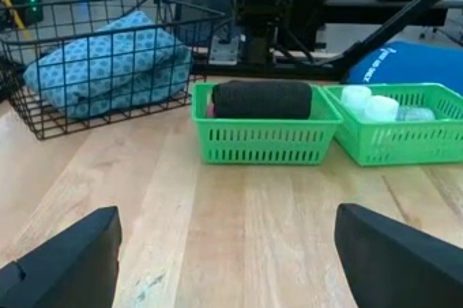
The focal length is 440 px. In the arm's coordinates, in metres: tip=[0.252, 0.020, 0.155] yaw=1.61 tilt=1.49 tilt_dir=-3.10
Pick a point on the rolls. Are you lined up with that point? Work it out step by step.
Rolls: at (260, 98)
Spot straight below the gripper: below the image
Error right in the image ≈ 0.066 m
Error up in the image ≈ 0.366 m
Image right, in the arm's axes = (cos(yaw), sin(yaw)) = (cos(1.61), sin(1.61)) = (-0.039, 0.999)
Image up, in the arm's axes = (-sin(yaw), cos(yaw)) = (-0.999, -0.039)
Move = error right × image right + error up × image up = 0.066 × (-0.039, 0.999) + 0.366 × (-0.999, -0.039) = (-0.368, 0.052) m
Target = tip + move = (0.252, 0.020) + (-0.368, 0.052) = (-0.116, 0.072) m
Distance to move = √((-0.368)² + 0.052²) = 0.372 m
Lined up (within 0.02 m)? 0.372 ≥ 0.02, so no
